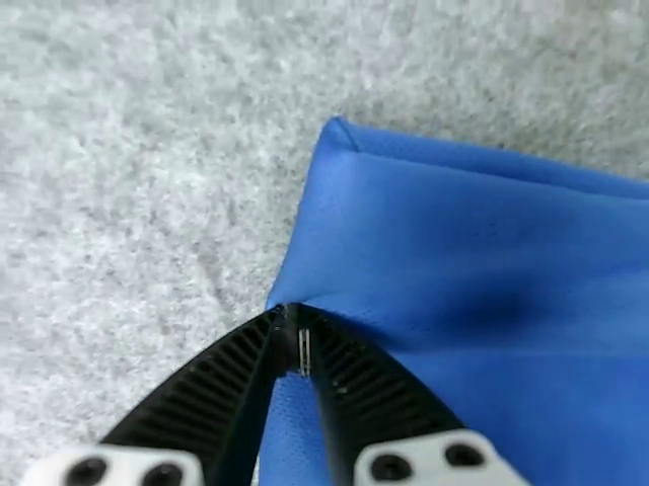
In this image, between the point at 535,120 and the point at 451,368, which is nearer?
the point at 535,120

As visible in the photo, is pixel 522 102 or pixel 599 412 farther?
pixel 599 412

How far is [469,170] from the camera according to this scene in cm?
10.4

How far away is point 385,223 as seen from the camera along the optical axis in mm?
109

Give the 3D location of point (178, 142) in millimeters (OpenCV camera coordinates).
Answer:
(-30, -21, 105)

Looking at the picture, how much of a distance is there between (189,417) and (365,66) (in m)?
0.078

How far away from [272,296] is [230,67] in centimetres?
5.8

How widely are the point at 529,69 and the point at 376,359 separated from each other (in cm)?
7.0

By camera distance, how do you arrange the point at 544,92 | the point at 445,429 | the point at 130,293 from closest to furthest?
the point at 445,429 < the point at 544,92 < the point at 130,293

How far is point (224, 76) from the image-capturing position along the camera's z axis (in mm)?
99

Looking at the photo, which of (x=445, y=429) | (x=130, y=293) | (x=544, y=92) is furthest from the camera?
(x=130, y=293)

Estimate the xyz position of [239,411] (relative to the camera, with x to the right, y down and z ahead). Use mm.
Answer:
(-13, 32, 85)

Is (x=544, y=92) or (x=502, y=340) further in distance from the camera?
(x=502, y=340)

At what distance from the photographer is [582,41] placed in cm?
9.7

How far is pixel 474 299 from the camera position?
118 mm

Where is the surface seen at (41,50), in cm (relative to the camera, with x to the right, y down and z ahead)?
(-5.6, -3.9, 9.6)

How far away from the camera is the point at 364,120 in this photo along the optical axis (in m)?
0.104

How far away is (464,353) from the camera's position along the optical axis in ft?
0.413

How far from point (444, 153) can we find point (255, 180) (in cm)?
4.4

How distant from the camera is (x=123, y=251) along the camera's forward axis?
116 mm

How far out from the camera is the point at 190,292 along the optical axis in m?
0.122

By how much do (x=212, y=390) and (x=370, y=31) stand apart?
0.260ft
